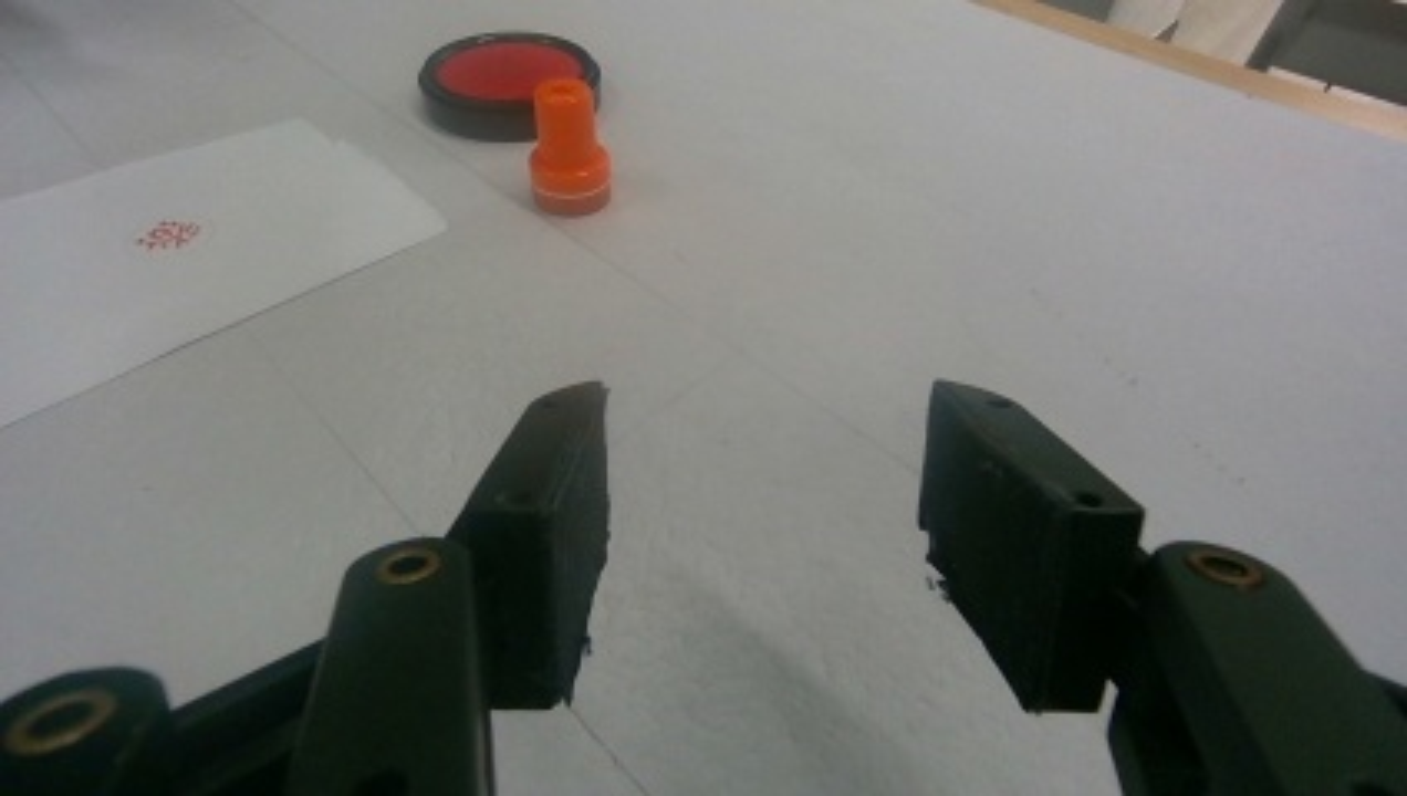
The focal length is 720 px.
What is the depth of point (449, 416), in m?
0.176
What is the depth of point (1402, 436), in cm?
18.9
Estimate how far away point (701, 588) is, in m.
0.148
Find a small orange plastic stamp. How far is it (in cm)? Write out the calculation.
Location: (569, 164)
Endpoints: (569, 81), (569, 213)
Size in pixels = 213 - 81 = 132 px
Actual size ≈ 4.0 cm
Depth = focal length × actual size / size in pixels = 720 × 4.0 / 132 = 21.8 cm
